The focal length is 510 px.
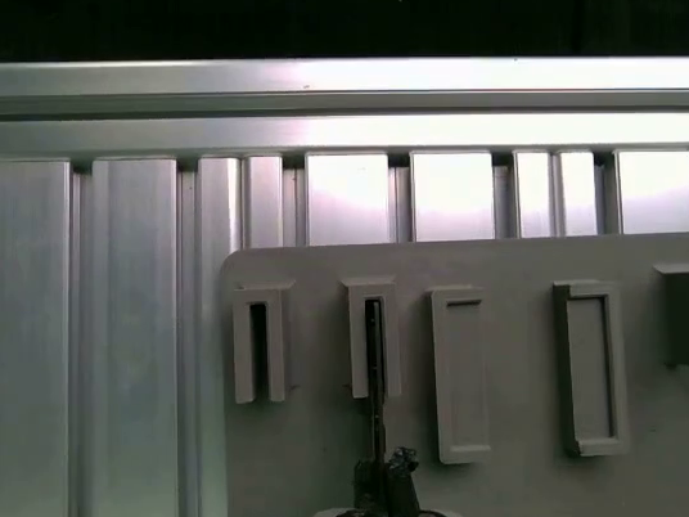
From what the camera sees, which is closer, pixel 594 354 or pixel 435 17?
pixel 594 354

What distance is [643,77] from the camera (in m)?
0.195

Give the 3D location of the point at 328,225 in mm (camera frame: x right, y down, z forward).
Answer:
(-6, -12, 188)

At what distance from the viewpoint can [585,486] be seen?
17.8 cm

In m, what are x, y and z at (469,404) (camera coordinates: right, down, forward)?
(0.042, 0.049, 0.171)

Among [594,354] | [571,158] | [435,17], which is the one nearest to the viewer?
[594,354]

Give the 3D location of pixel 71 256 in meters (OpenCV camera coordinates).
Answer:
(-0.100, -0.001, 0.185)

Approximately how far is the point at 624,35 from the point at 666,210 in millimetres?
1017

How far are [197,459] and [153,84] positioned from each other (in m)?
0.138

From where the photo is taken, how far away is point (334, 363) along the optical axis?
0.587ft

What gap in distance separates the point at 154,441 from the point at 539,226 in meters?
0.161

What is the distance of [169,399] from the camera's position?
182mm

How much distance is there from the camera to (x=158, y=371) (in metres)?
0.182

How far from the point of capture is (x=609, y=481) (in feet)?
0.586

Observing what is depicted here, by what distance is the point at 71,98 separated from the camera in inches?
7.33

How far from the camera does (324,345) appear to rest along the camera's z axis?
179mm

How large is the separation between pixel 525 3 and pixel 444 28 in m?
0.173

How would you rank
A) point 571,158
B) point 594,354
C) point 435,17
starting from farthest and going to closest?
1. point 435,17
2. point 571,158
3. point 594,354

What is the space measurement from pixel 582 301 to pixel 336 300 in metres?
0.085

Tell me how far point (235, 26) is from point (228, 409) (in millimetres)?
956

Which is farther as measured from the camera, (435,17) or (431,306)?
(435,17)

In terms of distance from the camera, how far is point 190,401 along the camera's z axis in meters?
0.182
